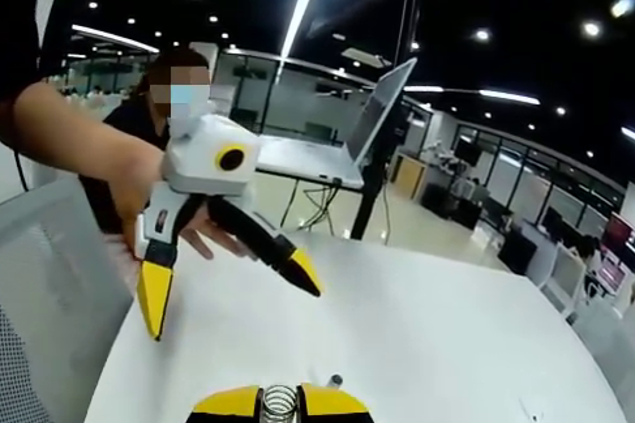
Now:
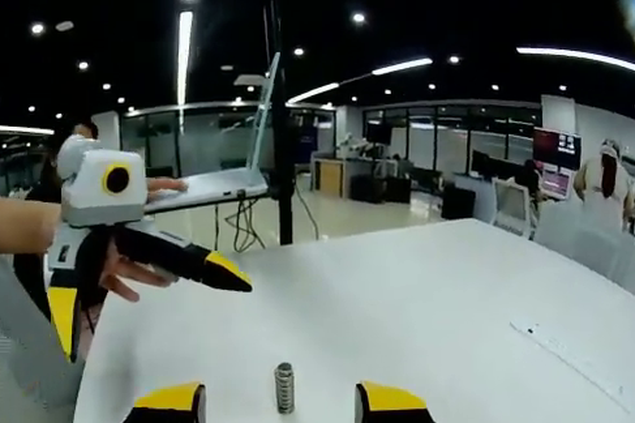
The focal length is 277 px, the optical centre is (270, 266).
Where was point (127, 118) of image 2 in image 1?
[226, 53]
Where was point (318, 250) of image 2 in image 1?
[385, 258]
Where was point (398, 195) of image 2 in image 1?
[465, 218]
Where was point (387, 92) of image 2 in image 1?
[488, 115]
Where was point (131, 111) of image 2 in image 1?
[231, 48]
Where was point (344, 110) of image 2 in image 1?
[441, 116]
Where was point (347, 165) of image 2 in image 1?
[428, 170]
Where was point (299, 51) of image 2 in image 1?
[415, 45]
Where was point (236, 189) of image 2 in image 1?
[333, 176]
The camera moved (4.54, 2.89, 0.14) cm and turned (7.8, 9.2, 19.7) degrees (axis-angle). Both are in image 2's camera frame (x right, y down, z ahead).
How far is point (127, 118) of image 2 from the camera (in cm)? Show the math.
Match in image 1: (226, 53)
Lens distortion: too large to triangulate
Depth ≈ 469.7 cm
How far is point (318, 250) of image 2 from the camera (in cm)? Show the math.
Match in image 1: (385, 258)
Lens distortion: too large to triangulate
Depth ≈ 61.4 cm
